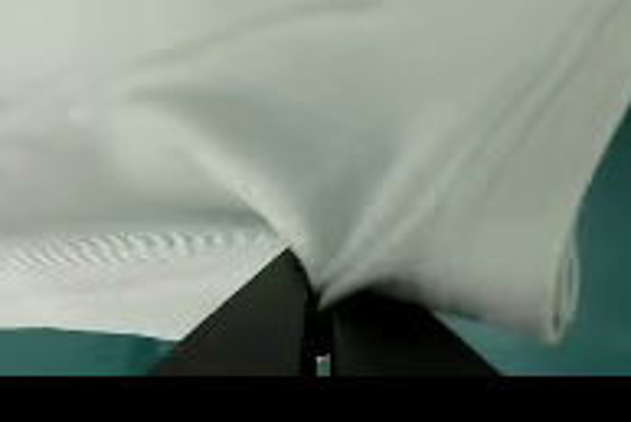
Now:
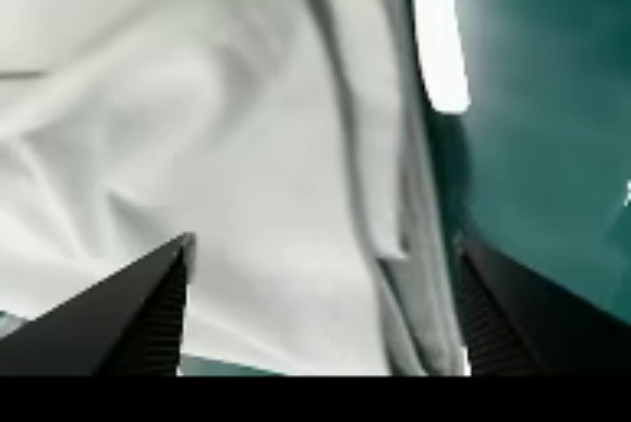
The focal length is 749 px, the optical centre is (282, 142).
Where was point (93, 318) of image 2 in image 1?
on the gripper
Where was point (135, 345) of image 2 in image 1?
on the gripper
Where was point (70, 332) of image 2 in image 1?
on the gripper
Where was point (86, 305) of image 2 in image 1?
on the gripper
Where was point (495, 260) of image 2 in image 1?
on the gripper
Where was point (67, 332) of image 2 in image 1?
on the gripper
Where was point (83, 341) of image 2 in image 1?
on the gripper
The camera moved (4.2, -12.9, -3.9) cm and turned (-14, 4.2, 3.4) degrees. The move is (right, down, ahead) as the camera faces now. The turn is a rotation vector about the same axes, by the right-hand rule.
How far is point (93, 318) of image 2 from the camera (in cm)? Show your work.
In image 1: it moves with the camera, so can't triangulate
Depth ≈ 12.2 cm
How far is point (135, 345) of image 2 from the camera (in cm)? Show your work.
In image 1: it moves with the camera, so can't triangulate
Depth ≈ 13.1 cm
